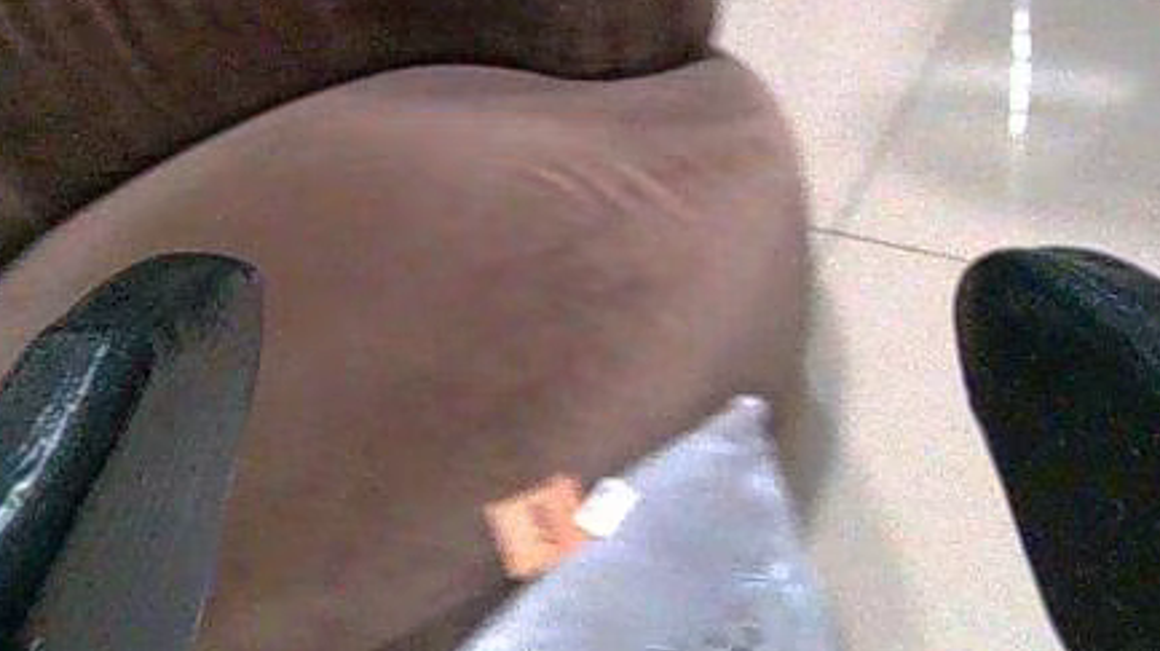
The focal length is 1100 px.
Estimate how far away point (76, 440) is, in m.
0.067
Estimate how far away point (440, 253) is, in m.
0.716
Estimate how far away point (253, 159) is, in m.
0.882
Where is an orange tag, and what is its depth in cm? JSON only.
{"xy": [531, 526], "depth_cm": 57.8}
